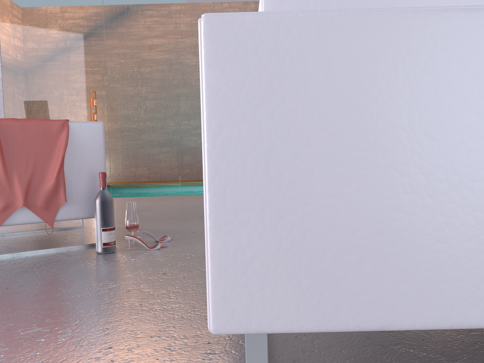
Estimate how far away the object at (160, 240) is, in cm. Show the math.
Endpoints: (137, 231), (173, 239)
Real span ≈ 22.3 cm
Span in pixels = sqrt((173 - 137)^2 + (239 - 231)^2) = 37 px
Focal length ≈ 420 px
Distance = focal length * real span / span in pixels = 420 * 22.3 / 37 = 253.1 cm
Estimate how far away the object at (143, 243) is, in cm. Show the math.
Endpoints: (129, 245), (167, 246)
Real span ≈ 21.2 cm
Span in pixels = sqrt((167 - 129)^2 + (246 - 245)^2) = 38 px
Distance = focal length * real span / span in pixels = 420 * 21.2 / 38 = 234.3 cm
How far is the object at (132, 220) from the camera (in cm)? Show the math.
Endpoints: (131, 201), (131, 234)
Real span ≈ 21.1 cm
Span in pixels = 234 - 201 = 33 px
Distance = focal length * real span / span in pixels = 420 * 21.1 / 33 = 268.5 cm
